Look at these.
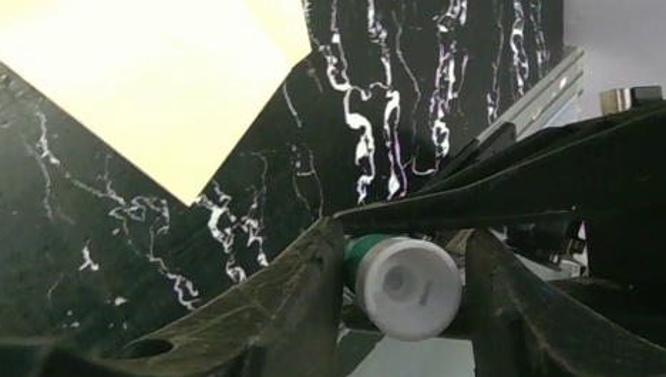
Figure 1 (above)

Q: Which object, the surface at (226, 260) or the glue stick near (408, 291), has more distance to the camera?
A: surface at (226, 260)
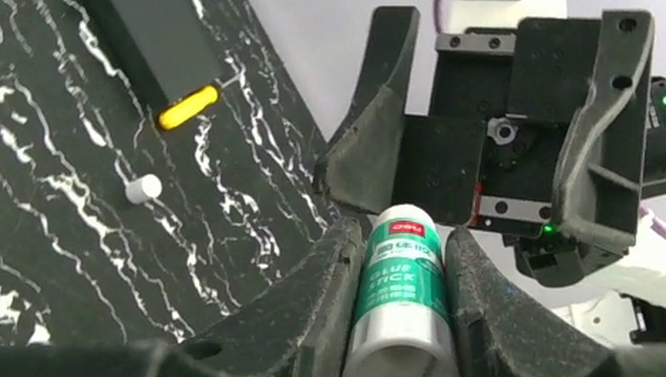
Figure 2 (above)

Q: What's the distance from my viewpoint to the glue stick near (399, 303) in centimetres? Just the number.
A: 11.0
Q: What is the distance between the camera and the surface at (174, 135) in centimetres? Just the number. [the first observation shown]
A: 36.3
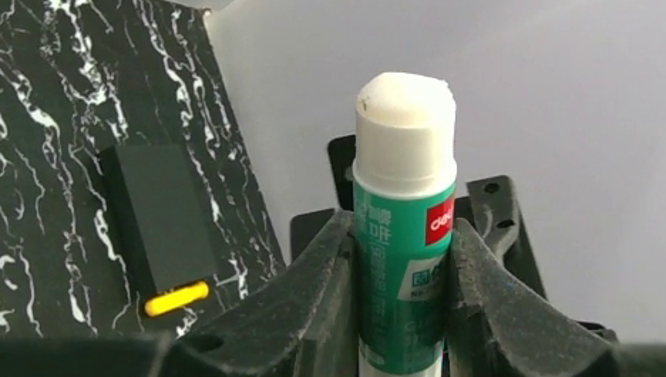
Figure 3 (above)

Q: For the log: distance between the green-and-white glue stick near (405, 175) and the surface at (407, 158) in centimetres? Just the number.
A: 0.4
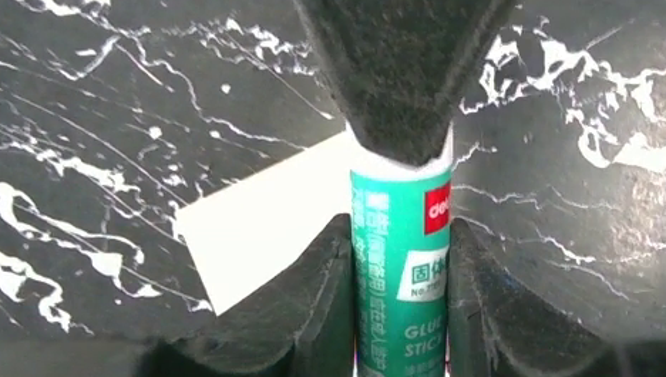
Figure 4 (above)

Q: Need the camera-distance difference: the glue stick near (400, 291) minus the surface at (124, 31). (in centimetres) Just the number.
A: -25.7
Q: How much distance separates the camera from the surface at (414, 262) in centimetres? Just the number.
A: 11.4
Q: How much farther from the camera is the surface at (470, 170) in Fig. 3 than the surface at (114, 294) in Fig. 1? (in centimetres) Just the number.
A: 43.6
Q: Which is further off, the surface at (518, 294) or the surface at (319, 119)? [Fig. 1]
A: surface at (319, 119)
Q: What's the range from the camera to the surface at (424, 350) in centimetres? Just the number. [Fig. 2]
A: 10.4
